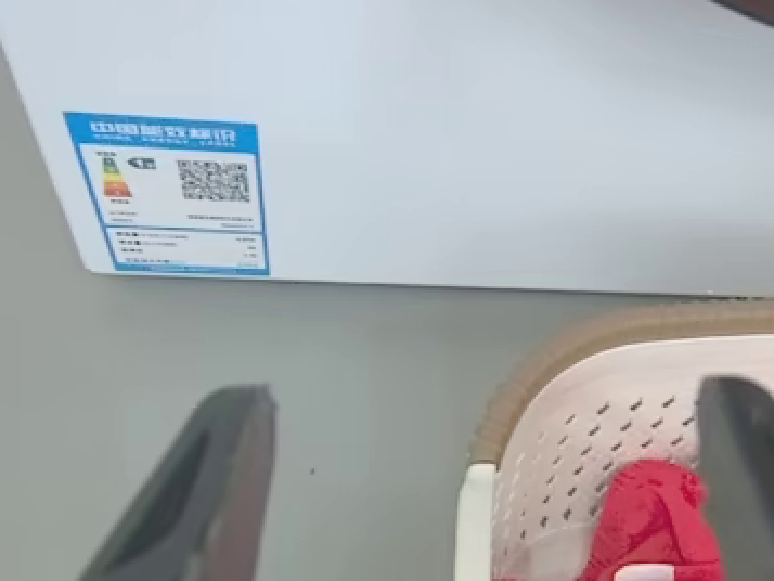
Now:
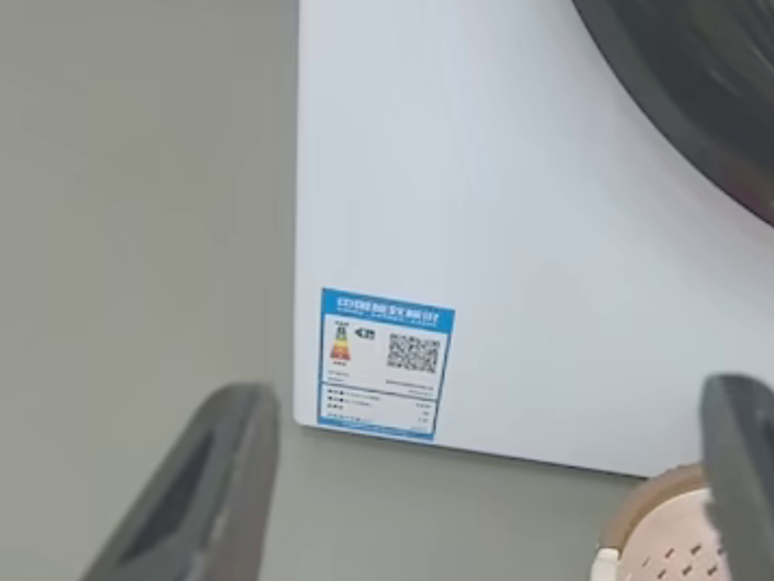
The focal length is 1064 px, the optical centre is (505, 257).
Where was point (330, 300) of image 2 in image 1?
[81, 125]
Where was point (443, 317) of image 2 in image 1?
[242, 134]
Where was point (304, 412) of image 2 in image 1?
[99, 260]
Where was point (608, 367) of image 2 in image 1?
[475, 174]
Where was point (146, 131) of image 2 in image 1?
out of view
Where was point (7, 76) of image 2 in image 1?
out of view
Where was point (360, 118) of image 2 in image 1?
out of view
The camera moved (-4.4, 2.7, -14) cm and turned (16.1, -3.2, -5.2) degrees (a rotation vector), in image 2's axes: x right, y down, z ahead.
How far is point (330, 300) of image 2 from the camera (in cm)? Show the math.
Match in image 1: (81, 125)
Lens distortion: small
With the camera's turn undone = (81, 125) rotated by (-16.1, 3.2, 5.2) degrees = (149, 391)
Disparity in x = 149 - 330 = -181 px
Pixels from centre = 149 - 505 = -356 px
Depth = (focal length * move right - pixels from centre * move ahead) / disparity = (1064 * (-4.4) - (-356) * (-14)) / (-181) = (-4681.6 - 4984) / (-181) = -9665.6 / (-181) = 53.4 cm
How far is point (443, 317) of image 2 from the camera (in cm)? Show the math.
Match in image 1: (242, 134)
Lens distortion: small
With the camera's turn undone = (242, 134) rotated by (-16.1, 3.2, 5.2) degrees = (302, 414)
Disparity in x = 302 - 443 = -141 px
Pixels from centre = 302 - 505 = -203 px
Depth = (focal length * move right - pixels from centre * move ahead) / disparity = (1064 * (-4.4) - (-203) * (-14)) / (-141) = (-4681.6 - 2842) / (-141) = -7523.6 / (-141) = 53.4 cm
